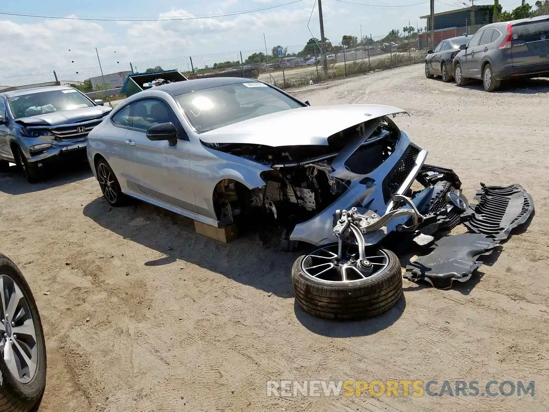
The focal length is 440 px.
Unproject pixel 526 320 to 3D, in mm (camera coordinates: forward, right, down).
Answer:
(2977, 1691, 769)

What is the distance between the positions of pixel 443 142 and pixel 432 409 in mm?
6000

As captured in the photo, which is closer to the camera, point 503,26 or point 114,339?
point 114,339

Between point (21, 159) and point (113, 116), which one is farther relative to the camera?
point (21, 159)

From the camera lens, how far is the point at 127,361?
318 centimetres

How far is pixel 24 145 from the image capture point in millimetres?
8672

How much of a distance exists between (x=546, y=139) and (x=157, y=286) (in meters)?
6.09

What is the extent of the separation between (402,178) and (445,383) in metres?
2.35

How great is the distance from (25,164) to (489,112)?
9.65 metres

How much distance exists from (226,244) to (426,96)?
9757 millimetres

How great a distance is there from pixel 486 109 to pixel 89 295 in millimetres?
8931

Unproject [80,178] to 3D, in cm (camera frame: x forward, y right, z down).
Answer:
(901, -393, -57)

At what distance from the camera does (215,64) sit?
2389cm

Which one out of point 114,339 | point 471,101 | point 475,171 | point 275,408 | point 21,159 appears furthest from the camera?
point 471,101

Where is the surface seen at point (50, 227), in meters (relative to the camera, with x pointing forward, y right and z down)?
(6.30, -3.18, 0.30)

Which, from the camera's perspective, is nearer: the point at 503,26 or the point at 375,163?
the point at 375,163

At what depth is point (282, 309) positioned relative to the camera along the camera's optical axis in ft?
11.6

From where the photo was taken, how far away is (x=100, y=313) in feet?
12.8

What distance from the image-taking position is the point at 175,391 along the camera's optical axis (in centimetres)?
279

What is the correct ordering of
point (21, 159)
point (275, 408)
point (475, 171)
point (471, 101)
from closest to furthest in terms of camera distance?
point (275, 408) < point (475, 171) < point (21, 159) < point (471, 101)

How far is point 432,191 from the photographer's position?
175 inches

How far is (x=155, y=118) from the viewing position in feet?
17.4

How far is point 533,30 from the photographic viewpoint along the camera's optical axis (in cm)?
1057
